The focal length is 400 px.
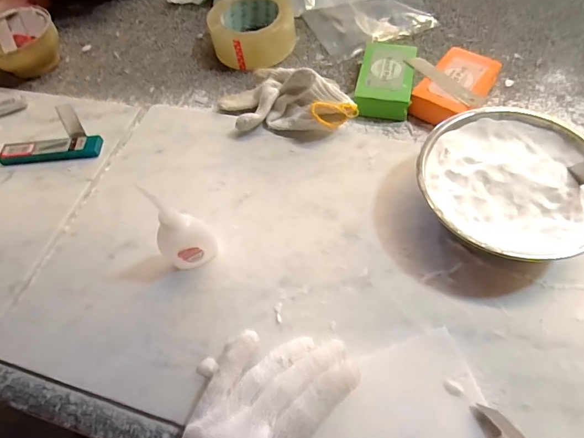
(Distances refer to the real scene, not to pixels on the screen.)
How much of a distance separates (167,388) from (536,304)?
0.965 ft

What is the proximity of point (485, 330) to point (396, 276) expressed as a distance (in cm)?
7.6

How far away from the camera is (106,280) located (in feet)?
1.200

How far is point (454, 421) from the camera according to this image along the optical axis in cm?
26.9

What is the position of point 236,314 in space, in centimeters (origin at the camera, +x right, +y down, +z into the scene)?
(-4.6, 7.9, 33.5)

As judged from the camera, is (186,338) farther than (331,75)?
No

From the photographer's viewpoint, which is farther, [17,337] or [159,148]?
[159,148]

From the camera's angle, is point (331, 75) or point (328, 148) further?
point (331, 75)

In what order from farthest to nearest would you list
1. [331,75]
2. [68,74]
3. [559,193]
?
[68,74], [331,75], [559,193]

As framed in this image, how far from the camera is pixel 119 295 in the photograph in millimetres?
354

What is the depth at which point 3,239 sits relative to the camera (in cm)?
40.3

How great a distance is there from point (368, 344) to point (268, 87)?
290mm

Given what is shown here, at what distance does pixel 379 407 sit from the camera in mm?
281

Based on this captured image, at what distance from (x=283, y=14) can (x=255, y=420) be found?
0.459 metres

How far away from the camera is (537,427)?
27.2cm

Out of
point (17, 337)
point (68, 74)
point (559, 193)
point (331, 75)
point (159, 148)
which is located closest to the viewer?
point (559, 193)

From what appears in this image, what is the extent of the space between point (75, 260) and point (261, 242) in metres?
0.178

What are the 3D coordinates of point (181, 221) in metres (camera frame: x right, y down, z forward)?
(-0.085, 0.002, 0.309)

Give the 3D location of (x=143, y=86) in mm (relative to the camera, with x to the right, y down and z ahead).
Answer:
(-193, -172, 518)

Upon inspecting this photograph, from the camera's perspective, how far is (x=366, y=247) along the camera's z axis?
1.158ft

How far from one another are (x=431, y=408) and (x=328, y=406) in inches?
3.03

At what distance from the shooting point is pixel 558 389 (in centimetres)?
28.3

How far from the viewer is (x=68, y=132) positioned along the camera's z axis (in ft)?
1.543
